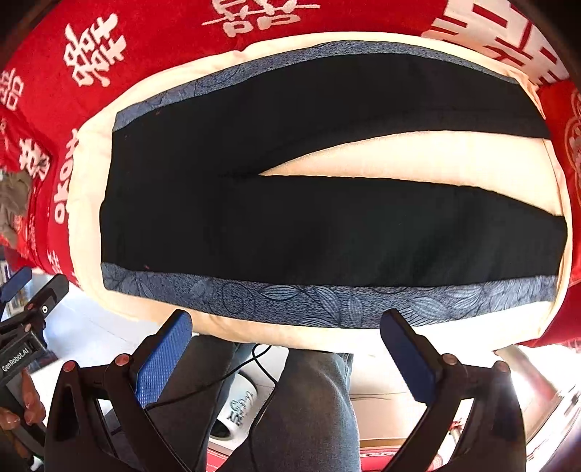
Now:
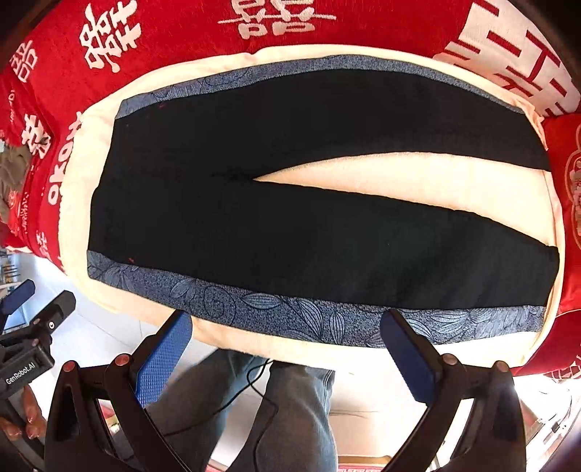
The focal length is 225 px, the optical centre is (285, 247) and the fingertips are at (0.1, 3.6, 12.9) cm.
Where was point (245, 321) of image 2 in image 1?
[265, 314]
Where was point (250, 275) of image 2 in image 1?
[264, 269]
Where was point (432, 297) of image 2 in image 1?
[445, 273]
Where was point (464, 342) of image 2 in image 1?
[480, 316]
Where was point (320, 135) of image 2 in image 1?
[318, 124]
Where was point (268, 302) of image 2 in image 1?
[286, 293]
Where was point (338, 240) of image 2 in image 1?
[347, 225]
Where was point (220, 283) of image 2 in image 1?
[237, 279]
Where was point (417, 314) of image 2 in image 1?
[432, 292]
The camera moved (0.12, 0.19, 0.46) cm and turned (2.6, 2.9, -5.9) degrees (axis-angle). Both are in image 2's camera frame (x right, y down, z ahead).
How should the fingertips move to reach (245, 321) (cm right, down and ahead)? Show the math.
Match in image 1: (265, 314)
Lens distortion: small
With the camera's turn undone = (265, 314) rotated by (-2.6, -2.9, 5.9) degrees = (246, 323)
Disparity in y = 323 - 321 = 2 px, too small to triangulate
Depth by eye: about 26.0 cm
Right of the camera: about -4.9 cm
Down from the camera: about 9.0 cm
From the fingertips = (right, down, depth) - fingertips = (-4.9, 9.0, 26.0) - (0.1, 3.6, 12.9) = (-5.0, 5.4, 13.1) cm
Would the fingertips close on that exact spot? no
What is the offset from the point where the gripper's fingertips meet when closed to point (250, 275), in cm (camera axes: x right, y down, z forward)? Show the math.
Match in image 1: (264, 269)
Lens distortion: small
With the camera's turn undone = (264, 269) rotated by (-2.6, -2.9, 5.9) degrees = (250, 277)
Disparity in y = 277 - 275 = 2 px, too small to triangulate
Depth by eye: about 24.9 cm
Right of the camera = (x - centre x) * depth / focal length = (250 - 285) * 24.9 / 225 = -3.9 cm
Down from the camera = (y - centre y) * depth / focal length = (275 - 247) * 24.9 / 225 = 3.1 cm
From the fingertips = (right, down, depth) - fingertips = (-3.9, 3.1, 24.9) - (0.1, 3.6, 12.9) = (-4.0, -0.5, 12.0) cm
Would the fingertips close on that exact spot? no
